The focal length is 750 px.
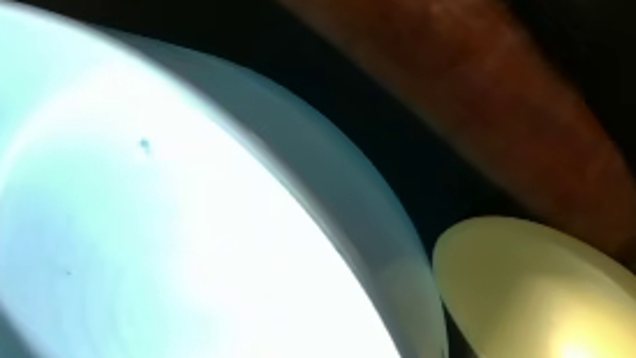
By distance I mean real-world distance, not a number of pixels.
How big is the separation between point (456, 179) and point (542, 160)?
0.015 metres

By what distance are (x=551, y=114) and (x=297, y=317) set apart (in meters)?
0.056

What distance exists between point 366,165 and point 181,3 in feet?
0.133

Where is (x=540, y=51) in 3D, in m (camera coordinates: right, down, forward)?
(0.032, -0.018, 0.105)

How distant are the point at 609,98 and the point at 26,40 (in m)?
0.088

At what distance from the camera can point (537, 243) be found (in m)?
0.105

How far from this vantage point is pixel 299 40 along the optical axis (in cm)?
12.0

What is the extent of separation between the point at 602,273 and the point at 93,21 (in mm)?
93

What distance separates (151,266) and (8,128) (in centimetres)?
3.4

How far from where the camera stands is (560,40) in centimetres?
10.6

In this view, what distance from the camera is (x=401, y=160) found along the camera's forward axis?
0.119 metres

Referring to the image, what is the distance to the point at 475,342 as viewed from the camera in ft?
0.363

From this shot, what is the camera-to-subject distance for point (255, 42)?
4.86 inches

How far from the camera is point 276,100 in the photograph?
0.113 metres

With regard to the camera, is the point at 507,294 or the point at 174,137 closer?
the point at 507,294

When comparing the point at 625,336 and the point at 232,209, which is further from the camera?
the point at 232,209

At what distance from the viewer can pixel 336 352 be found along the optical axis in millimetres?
128

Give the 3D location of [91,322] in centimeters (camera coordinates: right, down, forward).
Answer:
(-4.1, 2.7, 14.6)

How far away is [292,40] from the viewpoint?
0.397 ft

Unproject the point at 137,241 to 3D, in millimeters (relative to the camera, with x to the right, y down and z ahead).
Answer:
(-31, 11, 137)
